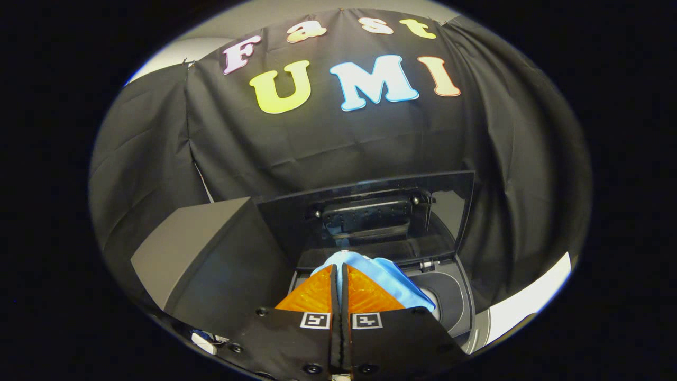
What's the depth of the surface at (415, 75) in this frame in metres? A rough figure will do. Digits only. 0.57
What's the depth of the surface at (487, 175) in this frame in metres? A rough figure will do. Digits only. 0.68
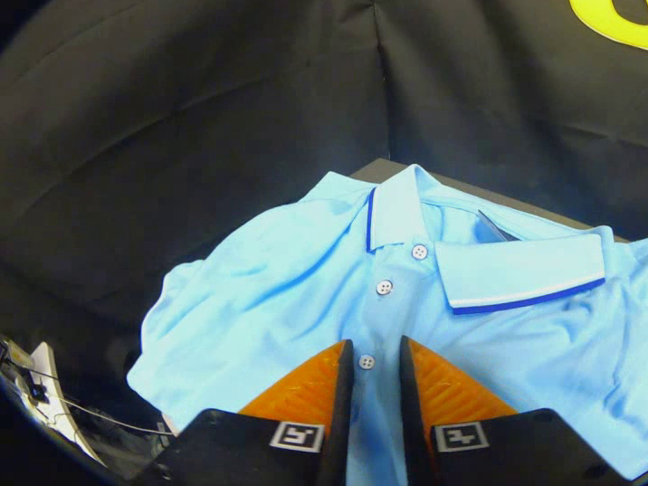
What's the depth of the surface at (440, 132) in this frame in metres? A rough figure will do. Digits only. 0.70
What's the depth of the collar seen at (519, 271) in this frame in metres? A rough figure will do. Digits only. 0.14
